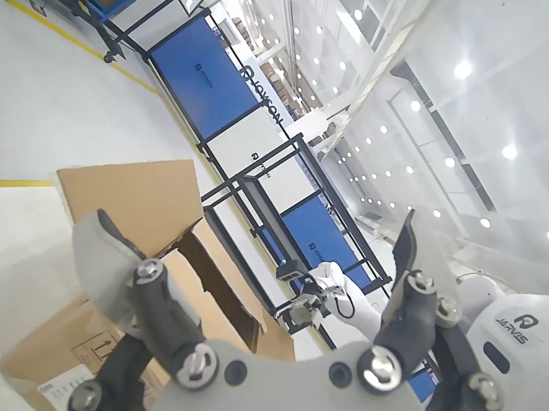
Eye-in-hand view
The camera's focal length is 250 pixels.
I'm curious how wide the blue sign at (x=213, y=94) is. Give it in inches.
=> 34.0 in
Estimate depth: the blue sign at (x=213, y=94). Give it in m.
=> 3.181 m
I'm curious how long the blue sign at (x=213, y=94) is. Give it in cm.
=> 139.4 cm
